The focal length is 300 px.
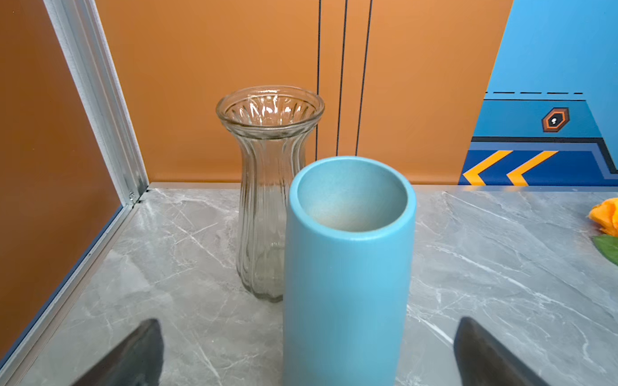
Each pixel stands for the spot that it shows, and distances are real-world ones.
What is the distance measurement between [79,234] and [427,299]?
0.497m

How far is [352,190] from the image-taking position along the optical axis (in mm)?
199

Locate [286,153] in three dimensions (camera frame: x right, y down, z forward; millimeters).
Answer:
(-20, -34, 266)

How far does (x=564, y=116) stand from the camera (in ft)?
1.658

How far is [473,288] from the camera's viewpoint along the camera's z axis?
383mm

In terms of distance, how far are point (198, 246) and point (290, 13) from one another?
0.339 m

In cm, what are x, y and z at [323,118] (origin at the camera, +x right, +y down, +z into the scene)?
(2.5, -12.2, 50.6)

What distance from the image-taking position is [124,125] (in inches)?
19.69

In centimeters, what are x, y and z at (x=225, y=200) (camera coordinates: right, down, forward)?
(-14.0, 0.9, 51.0)

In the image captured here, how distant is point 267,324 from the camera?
34.7 cm

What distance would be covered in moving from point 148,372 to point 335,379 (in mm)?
155

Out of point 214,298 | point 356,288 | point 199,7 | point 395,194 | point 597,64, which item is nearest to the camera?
point 356,288

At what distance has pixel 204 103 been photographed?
0.491 metres

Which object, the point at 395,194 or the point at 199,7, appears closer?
the point at 395,194

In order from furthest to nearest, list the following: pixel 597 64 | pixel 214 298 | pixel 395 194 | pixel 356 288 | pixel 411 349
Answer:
pixel 597 64 > pixel 214 298 > pixel 411 349 > pixel 395 194 > pixel 356 288

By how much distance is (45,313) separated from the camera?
40.0 centimetres

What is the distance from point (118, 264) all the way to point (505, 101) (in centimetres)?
63.0

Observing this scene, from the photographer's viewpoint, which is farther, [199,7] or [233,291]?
[199,7]

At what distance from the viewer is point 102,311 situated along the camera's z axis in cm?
35.6

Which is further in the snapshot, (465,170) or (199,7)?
(465,170)

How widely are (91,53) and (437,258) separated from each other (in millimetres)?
565

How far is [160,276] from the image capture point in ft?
1.290

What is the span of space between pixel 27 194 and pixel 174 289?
213 millimetres
